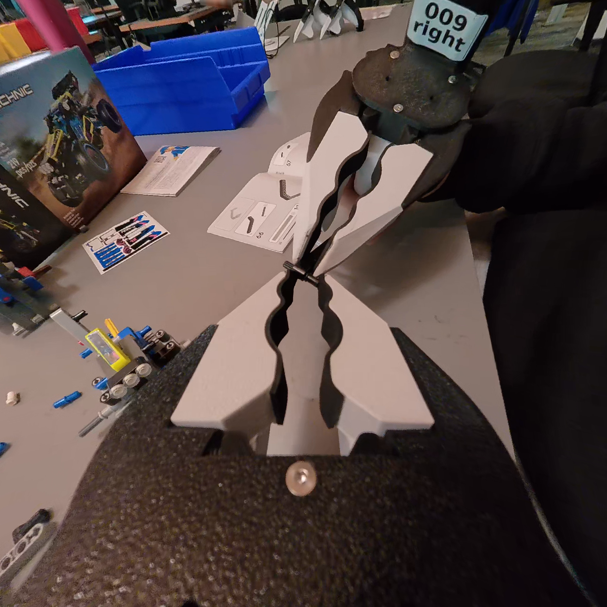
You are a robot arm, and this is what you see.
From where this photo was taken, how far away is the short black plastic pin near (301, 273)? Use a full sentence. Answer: Relative to the camera, the short black plastic pin near (301, 273) sits at a depth of 6 inches.
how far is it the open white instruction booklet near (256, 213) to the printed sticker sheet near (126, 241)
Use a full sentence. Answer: The distance from the open white instruction booklet near (256, 213) to the printed sticker sheet near (126, 241) is 6 inches.
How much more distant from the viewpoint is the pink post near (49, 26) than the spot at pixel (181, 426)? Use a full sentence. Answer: In this image, the pink post near (49, 26) is behind the spot at pixel (181, 426) by roughly 14 inches.
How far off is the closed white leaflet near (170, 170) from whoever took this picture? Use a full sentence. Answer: The z-distance from the camera to the closed white leaflet near (170, 170) is 15 inches.
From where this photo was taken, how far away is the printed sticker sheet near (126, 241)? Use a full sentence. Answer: In this image, the depth of the printed sticker sheet near (126, 241) is roughly 12 inches.
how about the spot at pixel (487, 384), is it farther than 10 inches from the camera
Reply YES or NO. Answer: NO
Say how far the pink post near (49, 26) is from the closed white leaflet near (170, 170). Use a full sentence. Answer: Between the pink post near (49, 26) and the closed white leaflet near (170, 170), the distance is 14 inches.
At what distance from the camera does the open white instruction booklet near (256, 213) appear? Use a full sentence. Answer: The open white instruction booklet near (256, 213) sits 12 inches from the camera.
